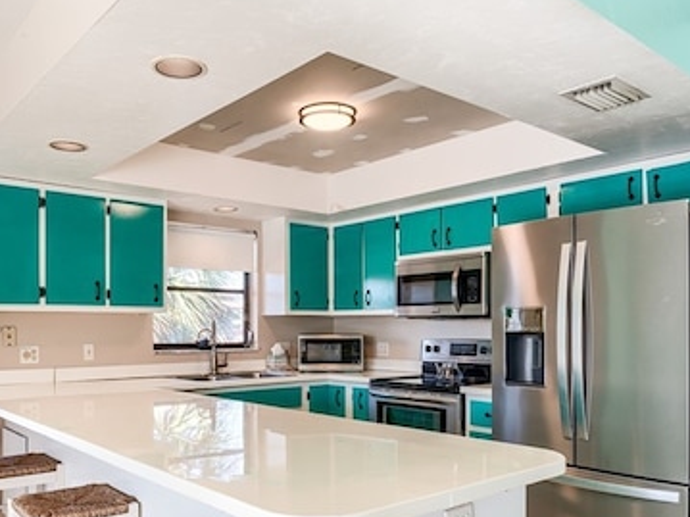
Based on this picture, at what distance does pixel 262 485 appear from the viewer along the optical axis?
1.35 m

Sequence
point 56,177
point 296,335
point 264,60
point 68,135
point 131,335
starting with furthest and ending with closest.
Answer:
point 296,335 → point 131,335 → point 56,177 → point 68,135 → point 264,60

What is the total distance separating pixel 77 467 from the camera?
108 inches

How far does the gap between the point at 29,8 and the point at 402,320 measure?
3401 millimetres

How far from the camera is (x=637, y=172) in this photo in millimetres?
3498

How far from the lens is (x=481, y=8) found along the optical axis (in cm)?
197

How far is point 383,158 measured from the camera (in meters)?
4.55

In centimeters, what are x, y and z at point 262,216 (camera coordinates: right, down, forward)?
(-67, -32, 505)

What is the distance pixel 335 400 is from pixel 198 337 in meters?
1.18

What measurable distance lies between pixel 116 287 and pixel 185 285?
91cm

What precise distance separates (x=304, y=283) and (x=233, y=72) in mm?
2945

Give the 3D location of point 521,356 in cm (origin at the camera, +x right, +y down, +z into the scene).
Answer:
(88, 50, 321)

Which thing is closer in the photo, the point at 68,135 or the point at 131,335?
the point at 68,135

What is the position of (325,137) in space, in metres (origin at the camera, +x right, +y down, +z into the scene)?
(-0.13, -0.74, 4.04)

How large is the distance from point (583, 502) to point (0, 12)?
3.28 meters

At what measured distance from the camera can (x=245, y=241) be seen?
5.25m

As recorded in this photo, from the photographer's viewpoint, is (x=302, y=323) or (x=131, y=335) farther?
(x=302, y=323)

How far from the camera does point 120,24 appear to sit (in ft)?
6.51

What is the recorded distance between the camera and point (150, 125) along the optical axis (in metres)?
2.89

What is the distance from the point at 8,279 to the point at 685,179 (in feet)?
12.0

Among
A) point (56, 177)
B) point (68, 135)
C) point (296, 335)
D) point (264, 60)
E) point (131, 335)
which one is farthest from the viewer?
point (296, 335)

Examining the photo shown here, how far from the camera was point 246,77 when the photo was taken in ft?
7.80

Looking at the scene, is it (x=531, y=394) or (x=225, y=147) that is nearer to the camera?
(x=531, y=394)
